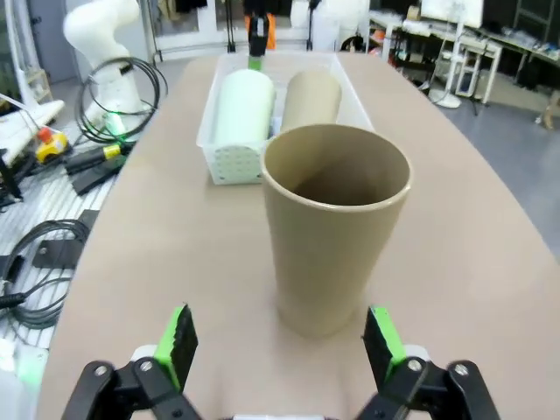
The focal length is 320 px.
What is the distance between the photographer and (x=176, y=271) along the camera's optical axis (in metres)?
0.31

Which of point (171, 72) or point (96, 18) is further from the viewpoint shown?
point (171, 72)

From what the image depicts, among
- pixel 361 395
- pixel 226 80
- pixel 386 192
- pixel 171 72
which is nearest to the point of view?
pixel 386 192

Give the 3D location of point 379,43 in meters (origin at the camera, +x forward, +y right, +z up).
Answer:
(2.670, 0.957, 1.725)

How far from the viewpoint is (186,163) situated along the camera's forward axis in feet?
1.48

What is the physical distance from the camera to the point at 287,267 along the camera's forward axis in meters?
0.20

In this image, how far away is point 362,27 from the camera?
11.188 ft

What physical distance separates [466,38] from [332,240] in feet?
11.08

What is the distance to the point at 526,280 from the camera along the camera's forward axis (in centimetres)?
29.0

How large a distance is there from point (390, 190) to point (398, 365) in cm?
12.6

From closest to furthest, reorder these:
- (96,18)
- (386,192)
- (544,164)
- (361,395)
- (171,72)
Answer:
(386,192) < (361,395) < (96,18) < (544,164) < (171,72)

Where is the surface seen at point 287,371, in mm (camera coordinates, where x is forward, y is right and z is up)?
(239, 5, -123)

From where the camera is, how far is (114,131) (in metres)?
0.76

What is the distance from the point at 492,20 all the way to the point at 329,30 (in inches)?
94.88

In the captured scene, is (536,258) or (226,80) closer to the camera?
(536,258)

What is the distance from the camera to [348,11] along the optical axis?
131.88 inches

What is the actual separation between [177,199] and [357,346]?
27.7 centimetres

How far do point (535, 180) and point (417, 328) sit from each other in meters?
2.50

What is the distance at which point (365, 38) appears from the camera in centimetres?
301.9

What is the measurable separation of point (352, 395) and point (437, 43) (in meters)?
3.09

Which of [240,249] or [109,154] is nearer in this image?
[240,249]

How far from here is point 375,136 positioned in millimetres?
192

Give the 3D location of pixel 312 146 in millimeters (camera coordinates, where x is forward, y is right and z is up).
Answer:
(209, 21, 49)
